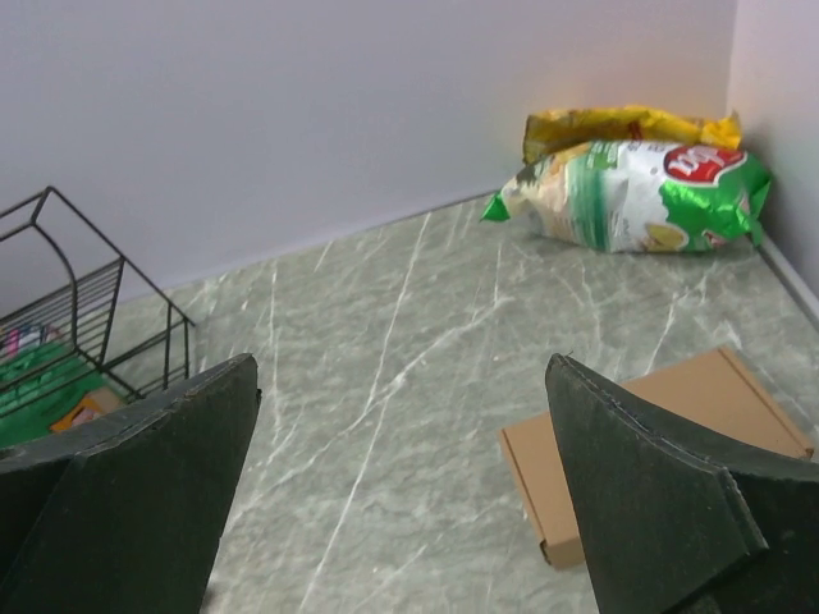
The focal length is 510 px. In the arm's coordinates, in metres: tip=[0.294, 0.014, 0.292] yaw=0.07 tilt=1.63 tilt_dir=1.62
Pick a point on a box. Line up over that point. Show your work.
Box: pixel (709, 389)
Going straight down, the gripper lands at: (558, 600)
Offset right in the image ≈ 0.135 m
Offset up in the image ≈ 0.112 m
Image right, in the arm's axes = (cos(yaw), sin(yaw)) = (cos(0.07), sin(0.07)) = (0.998, 0.070)
Image up, in the arm's axes = (-sin(yaw), cos(yaw)) = (-0.070, 0.998)
Move = offset right × image right + offset up × image up = 0.135 × (0.998, 0.070) + 0.112 × (-0.070, 0.998) = (0.127, 0.121) m
New position = tip + move = (0.294, 0.014) + (0.127, 0.121) = (0.421, 0.135) m
Distance to move = √(0.127² + 0.121²) = 0.175 m
Lined up to begin with (within 0.02 m)? 0.175 ≥ 0.02, so no
